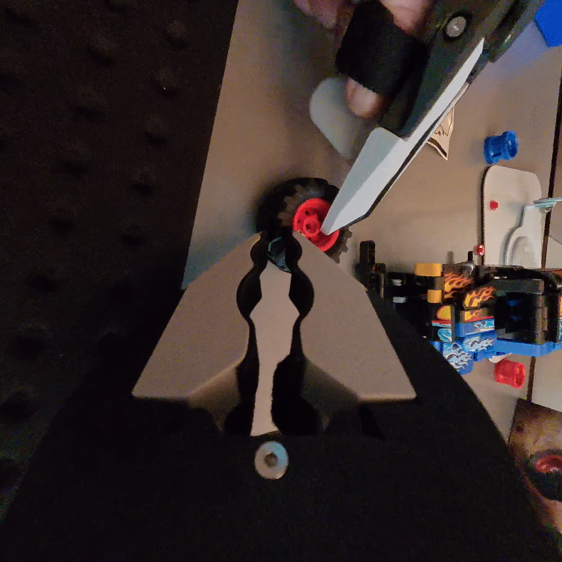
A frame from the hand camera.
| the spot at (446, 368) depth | 2.9 inches |
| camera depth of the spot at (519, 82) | 13.6 inches |
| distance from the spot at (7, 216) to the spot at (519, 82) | 20.3 inches |
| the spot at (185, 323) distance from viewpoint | 3.2 inches |
